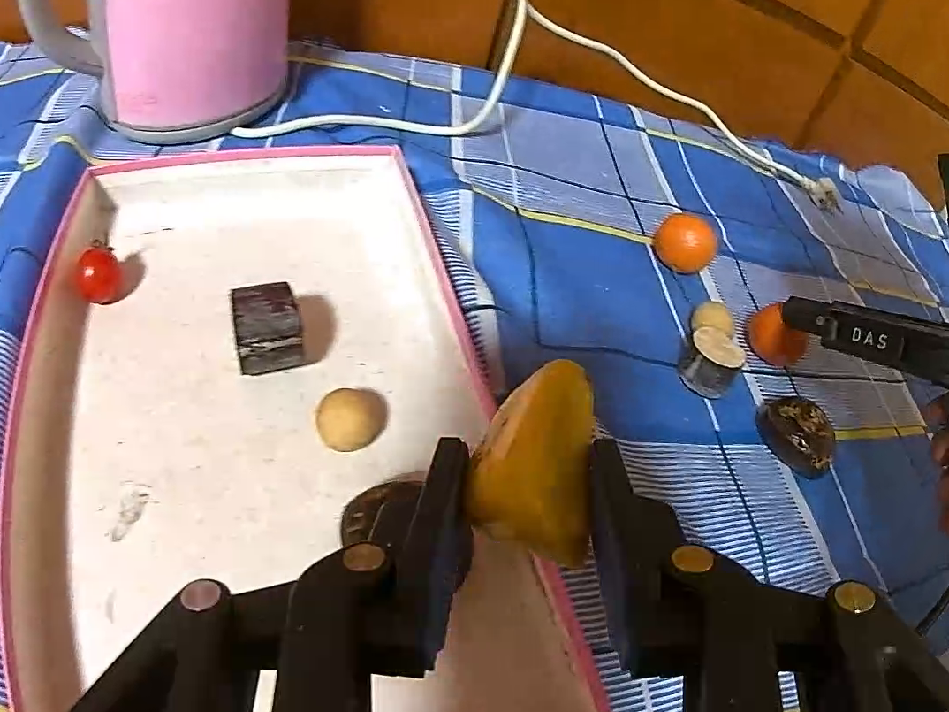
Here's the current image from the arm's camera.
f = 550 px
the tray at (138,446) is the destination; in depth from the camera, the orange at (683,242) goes closer
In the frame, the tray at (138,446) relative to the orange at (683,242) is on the left.
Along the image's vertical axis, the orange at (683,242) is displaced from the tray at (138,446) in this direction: up.
